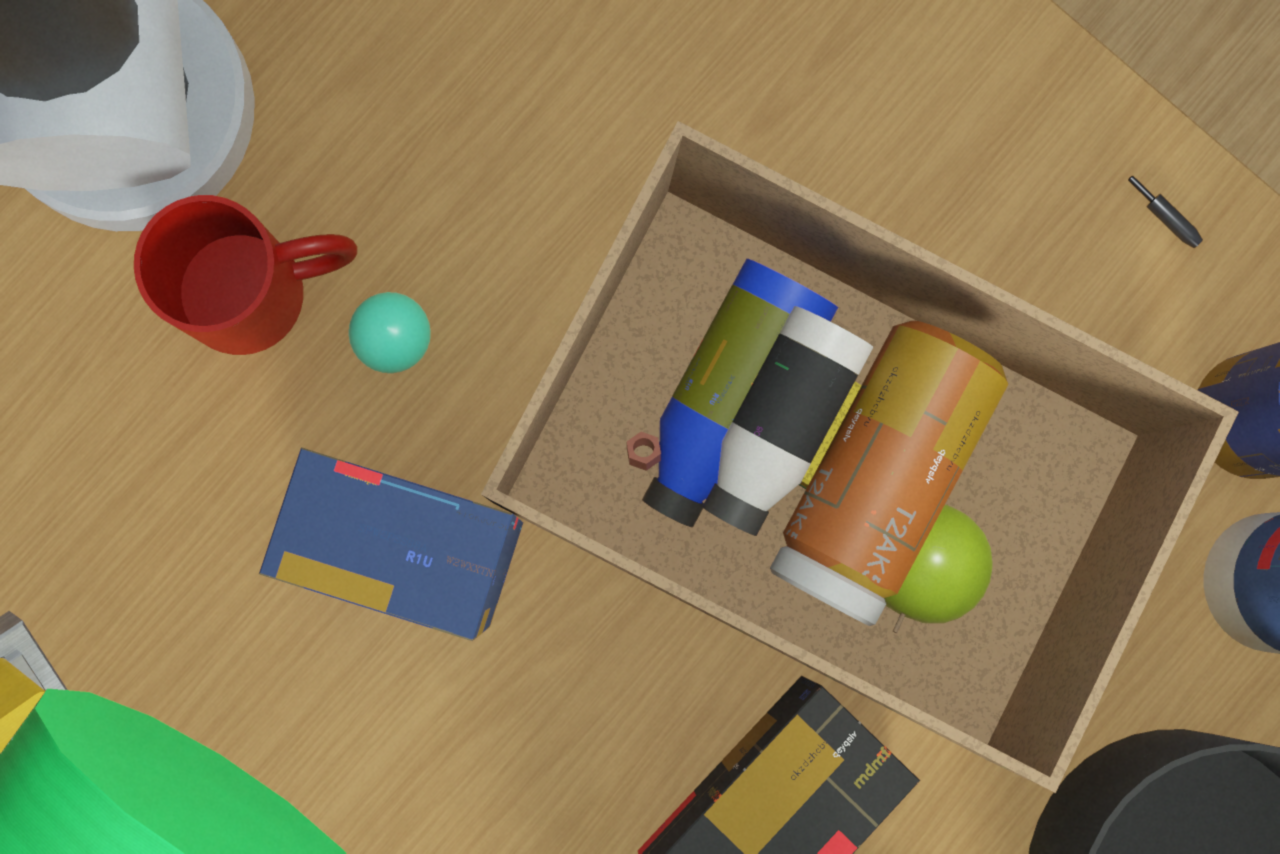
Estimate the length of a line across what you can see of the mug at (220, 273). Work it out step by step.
Real size ≈ 9.3 cm
Endpoints: (136, 247), (302, 300)
Size in the image = √((302 − 136)² + (300 − 247)²) = 174 px
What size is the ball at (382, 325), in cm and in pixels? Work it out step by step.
Real size ≈ 4.2 cm
Endpoints: (361, 304), (418, 361)
Size in the image = √((418 − 361)² + (361 − 304)²) = 81 px
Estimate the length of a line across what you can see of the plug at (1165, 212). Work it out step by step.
Real size ≈ 5.2 cm
Endpoints: (1129, 177), (1198, 244)
Size in the image = √((1198 − 1129)² + (244 − 177)²) = 96 px
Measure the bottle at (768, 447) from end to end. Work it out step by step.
Real size ≈ 10.7 cm
Endpoints: (728, 523), (834, 324)
Size in the image = √((834 − 728)² + (523 − 324)²) = 225 px
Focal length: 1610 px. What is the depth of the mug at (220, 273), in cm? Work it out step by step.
Depth = focal length × real size / size in the image = 1610 × 9.3 / 174 = 86.1 cm
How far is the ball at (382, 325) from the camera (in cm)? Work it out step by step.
Depth = focal length × real size / size in the image = 1610 × 4.2 / 81 = 83.5 cm
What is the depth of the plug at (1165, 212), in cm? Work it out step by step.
Depth = focal length × real size / size in the image = 1610 × 5.2 / 96 = 87.2 cm
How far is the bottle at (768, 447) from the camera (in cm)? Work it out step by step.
Depth = focal length × real size / size in the image = 1610 × 10.7 / 225 = 76.6 cm
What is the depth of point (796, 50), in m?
0.894
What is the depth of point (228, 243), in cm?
86.7
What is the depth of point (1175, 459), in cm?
80.0
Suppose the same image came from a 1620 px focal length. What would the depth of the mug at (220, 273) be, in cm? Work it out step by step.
Depth = focal length × real size / size in the image = 1620 × 9.3 / 174 = 86.6 cm
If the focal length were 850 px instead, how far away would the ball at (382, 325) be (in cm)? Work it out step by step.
Depth = focal length × real size / size in the image = 850 × 4.2 / 81 = 44.1 cm
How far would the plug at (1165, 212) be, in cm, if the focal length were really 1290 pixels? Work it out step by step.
Depth = focal length × real size / size in the image = 1290 × 5.2 / 96 = 69.9 cm
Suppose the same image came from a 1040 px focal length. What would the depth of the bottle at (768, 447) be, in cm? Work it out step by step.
Depth = focal length × real size / size in the image = 1040 × 10.7 / 225 = 49.5 cm
